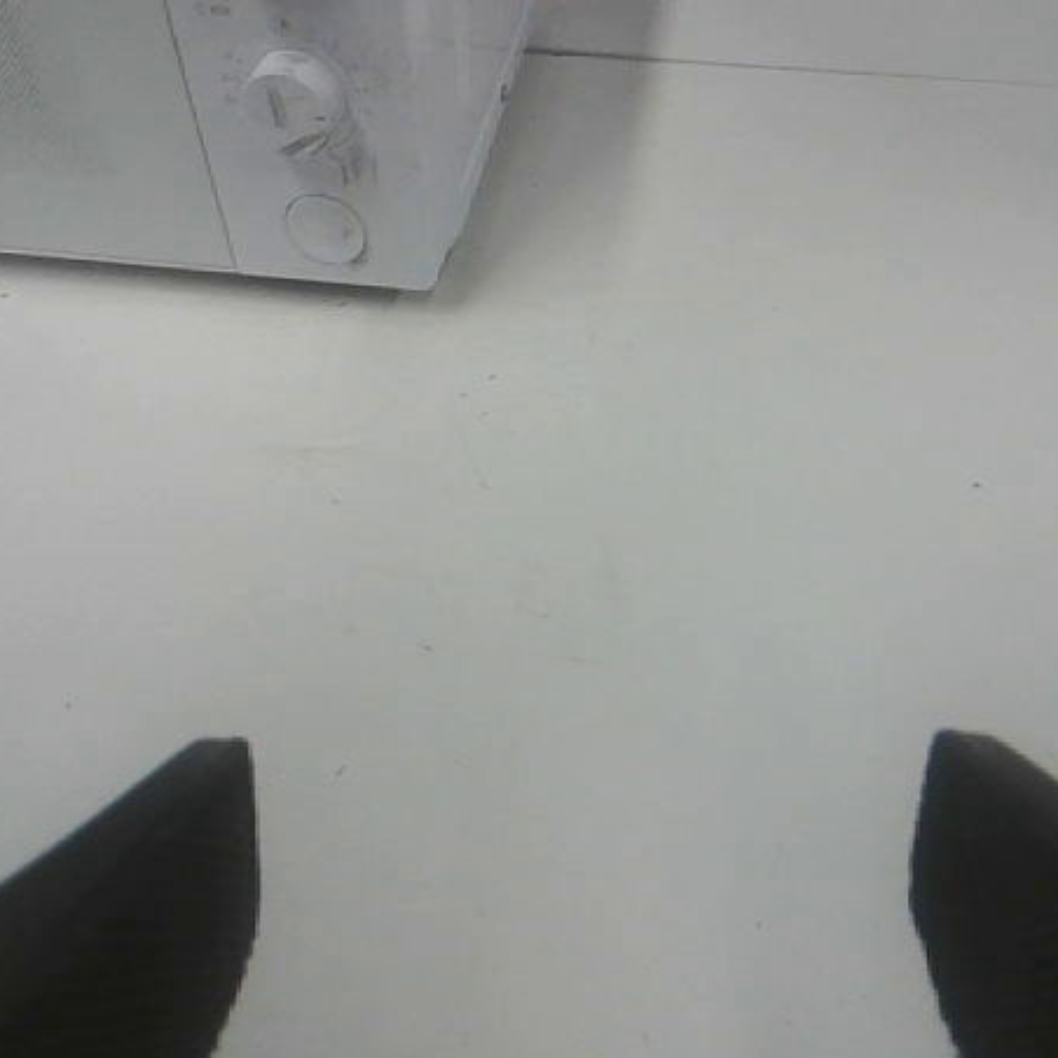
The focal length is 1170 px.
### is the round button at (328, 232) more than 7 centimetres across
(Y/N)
N

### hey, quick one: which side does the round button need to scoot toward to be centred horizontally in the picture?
right

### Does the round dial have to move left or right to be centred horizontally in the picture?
right

